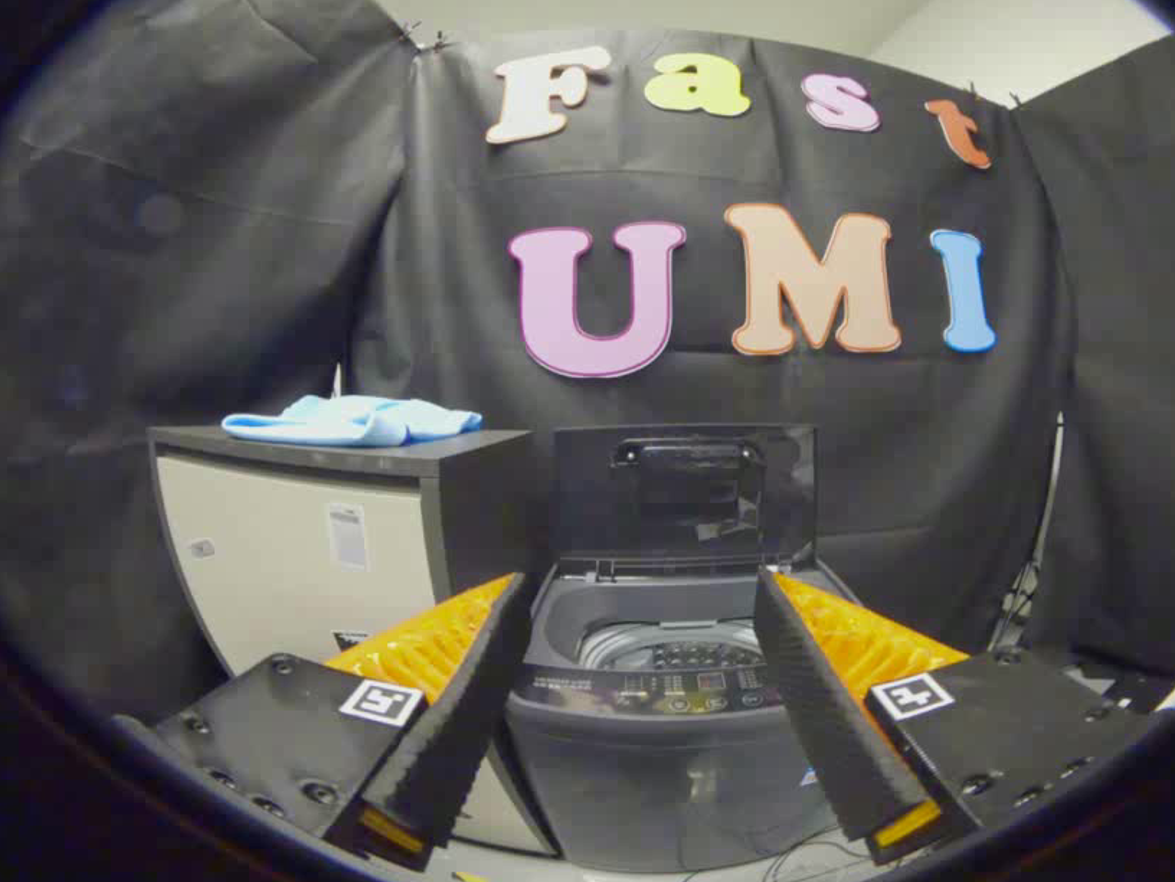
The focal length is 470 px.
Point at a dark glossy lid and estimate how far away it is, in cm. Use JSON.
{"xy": [681, 496], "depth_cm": 57.5}
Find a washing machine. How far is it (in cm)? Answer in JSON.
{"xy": [599, 731], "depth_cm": 25.9}
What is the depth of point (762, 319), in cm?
76.3
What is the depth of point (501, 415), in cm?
78.2
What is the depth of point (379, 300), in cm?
71.1
